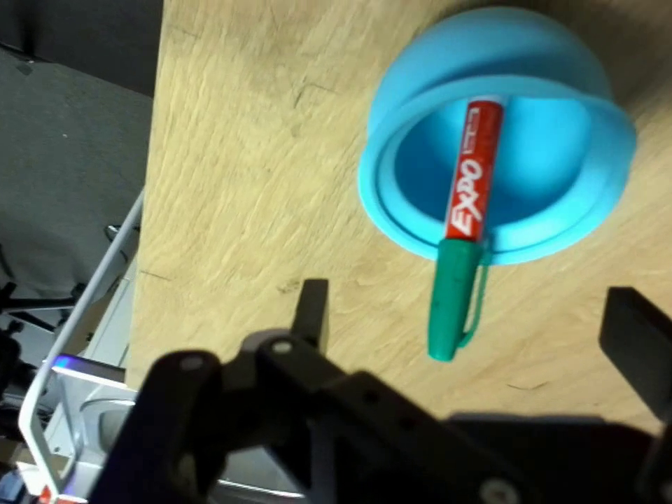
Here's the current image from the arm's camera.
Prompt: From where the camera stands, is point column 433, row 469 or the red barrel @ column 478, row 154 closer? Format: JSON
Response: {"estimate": "point column 433, row 469"}

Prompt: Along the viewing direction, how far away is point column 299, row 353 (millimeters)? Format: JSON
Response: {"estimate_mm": 114}

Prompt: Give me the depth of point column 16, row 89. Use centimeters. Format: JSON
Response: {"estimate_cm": 141.7}

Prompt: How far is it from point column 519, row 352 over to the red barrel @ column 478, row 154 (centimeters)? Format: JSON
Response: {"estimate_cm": 26.0}

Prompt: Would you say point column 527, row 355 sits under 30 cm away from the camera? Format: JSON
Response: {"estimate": false}

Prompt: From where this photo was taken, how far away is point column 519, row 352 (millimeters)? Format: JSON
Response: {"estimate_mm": 411}

